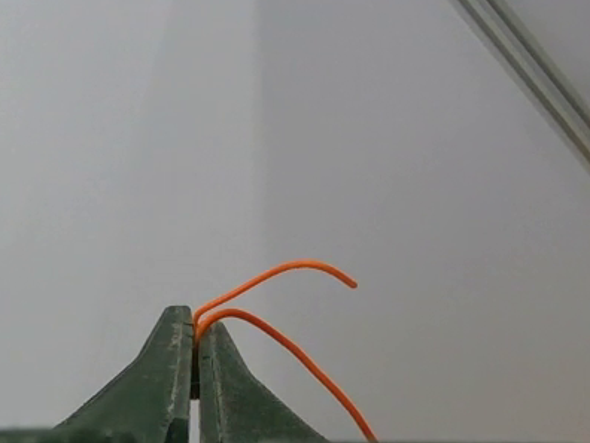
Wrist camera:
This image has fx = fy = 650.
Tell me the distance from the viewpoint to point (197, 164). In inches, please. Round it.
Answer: 23 inches
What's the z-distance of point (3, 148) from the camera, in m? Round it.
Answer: 0.50 meters
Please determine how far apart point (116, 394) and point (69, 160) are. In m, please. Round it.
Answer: 0.47 meters
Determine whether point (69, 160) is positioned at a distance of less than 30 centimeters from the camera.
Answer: nope
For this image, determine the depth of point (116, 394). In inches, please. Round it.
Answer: 4 inches
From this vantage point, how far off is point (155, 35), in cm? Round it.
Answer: 58 centimeters
